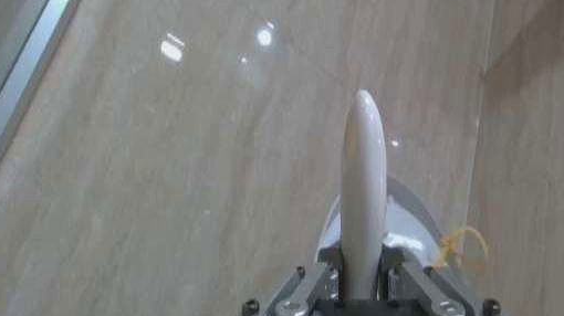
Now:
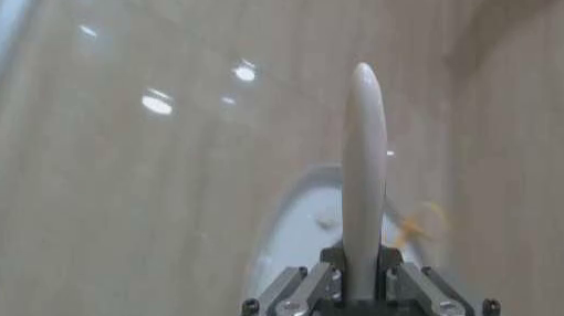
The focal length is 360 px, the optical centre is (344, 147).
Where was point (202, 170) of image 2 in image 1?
[245, 148]
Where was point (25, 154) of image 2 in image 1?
[79, 101]
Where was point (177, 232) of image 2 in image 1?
[217, 206]
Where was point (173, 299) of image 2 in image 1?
[207, 272]
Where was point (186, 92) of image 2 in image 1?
[236, 65]
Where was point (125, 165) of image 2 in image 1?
[173, 129]
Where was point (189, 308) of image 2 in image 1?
[222, 283]
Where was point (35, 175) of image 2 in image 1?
[87, 124]
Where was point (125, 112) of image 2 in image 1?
[177, 75]
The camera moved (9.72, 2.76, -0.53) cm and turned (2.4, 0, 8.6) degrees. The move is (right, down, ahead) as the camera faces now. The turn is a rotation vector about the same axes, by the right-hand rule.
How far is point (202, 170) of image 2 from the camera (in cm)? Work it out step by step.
Same point in image 1: (245, 148)
Lens distortion: small
Corrected for the turn = (245, 148) rotated by (-2.4, 0, -8.6) degrees = (247, 178)
Parallax in x = 247 - 202 = 45 px
Pixels from centre = 247 - 344 = -97 px
Depth = (focal length × move right - pixels from centre × move ahead) / parallax = (360 × 9.72 - (-97) × (-0.53)) / 45 = (3499.2 - 51.41) / 45 = 3447.79 / 45 = 76.6 cm
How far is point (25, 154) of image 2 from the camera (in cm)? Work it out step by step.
Same point in image 1: (79, 101)
Lens distortion: small, but non-square pixels can throw off triangulation
Depth by eye ≈ 64.3 cm
